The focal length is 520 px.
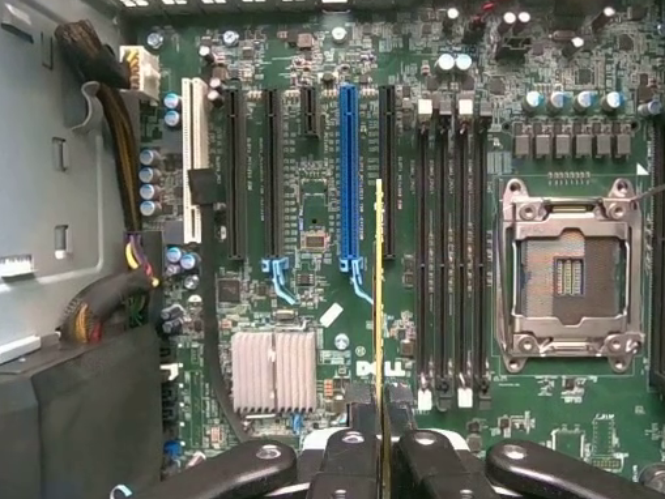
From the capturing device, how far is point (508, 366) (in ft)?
0.90

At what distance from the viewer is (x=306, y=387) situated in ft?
0.91

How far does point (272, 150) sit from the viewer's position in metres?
0.27

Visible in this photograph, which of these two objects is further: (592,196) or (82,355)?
(592,196)

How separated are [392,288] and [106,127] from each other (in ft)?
0.56

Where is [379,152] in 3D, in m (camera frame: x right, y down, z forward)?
(0.025, -0.052, 0.273)

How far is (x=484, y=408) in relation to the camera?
259 mm

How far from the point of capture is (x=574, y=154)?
26.3cm

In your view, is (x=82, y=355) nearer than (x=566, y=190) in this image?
Yes

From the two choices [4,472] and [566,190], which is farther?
[566,190]

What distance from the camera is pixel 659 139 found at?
25.7 cm

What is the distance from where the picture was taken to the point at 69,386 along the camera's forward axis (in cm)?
19.2

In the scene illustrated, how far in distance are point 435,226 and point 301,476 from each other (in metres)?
0.19

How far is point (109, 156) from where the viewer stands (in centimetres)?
26.9

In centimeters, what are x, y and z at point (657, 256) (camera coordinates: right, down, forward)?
(17.1, 0.4, 26.1)

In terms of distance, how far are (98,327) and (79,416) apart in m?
0.04

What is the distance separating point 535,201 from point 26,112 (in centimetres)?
23.6

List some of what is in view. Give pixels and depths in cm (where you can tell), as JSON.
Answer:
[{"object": "ram", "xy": [379, 308]}, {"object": "finned silver heatsink", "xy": [275, 371], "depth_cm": 27.9}, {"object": "open CPU socket", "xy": [570, 264], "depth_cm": 26.6}]
